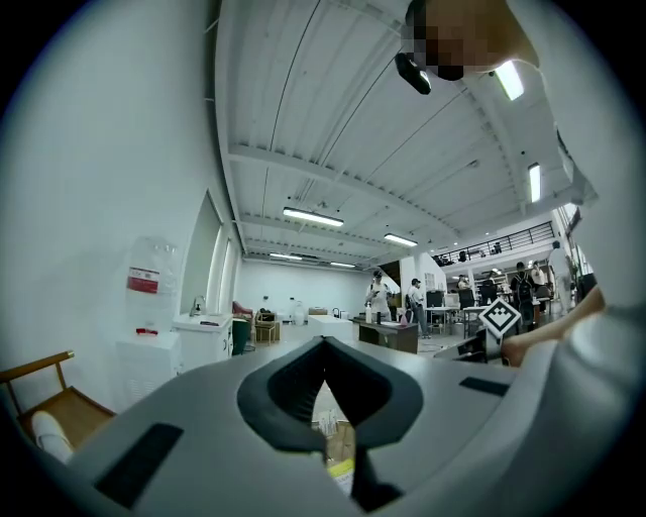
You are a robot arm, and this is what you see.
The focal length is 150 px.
<question>Please report the distance between the lens and point (438, 150). Roughly is fine.</question>
<answer>145 cm.</answer>
<question>between point (357, 129) and point (370, 233) which is further from camera</question>
<answer>Point (370, 233).</answer>
<question>How far is point (206, 250) from where the picture was taken? Roughly is fine.</question>
<answer>234 cm.</answer>
<question>Not the pixel distance, the real one: how far is point (370, 233) from point (206, 250)? Roughly is fine.</question>
<answer>394 cm.</answer>
